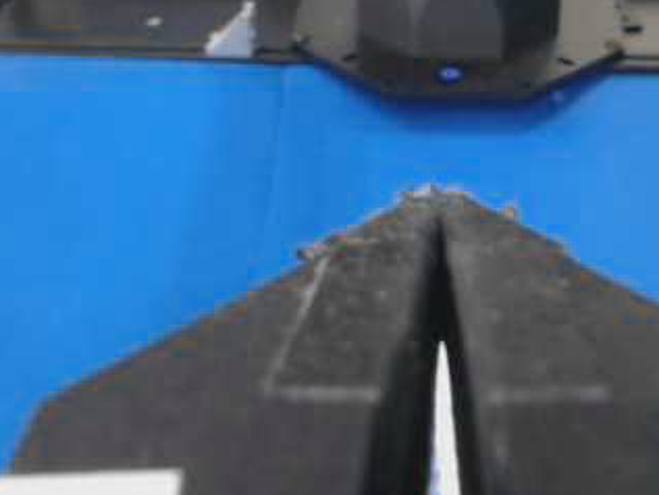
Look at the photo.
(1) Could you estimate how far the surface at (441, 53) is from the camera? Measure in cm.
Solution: 78.6 centimetres
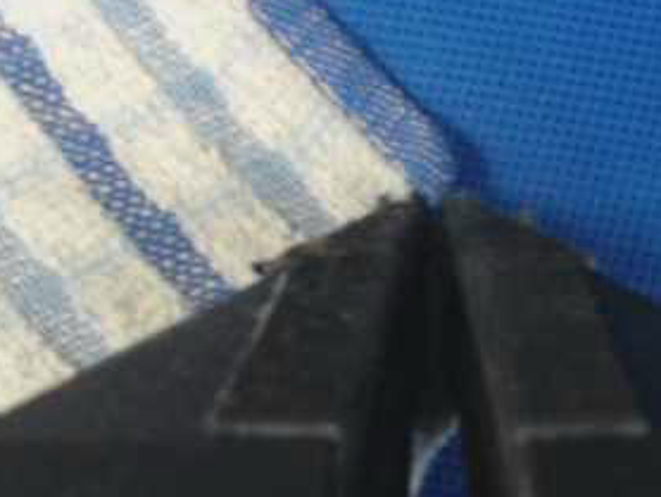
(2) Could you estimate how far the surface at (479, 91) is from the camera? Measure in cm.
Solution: 15.3 centimetres
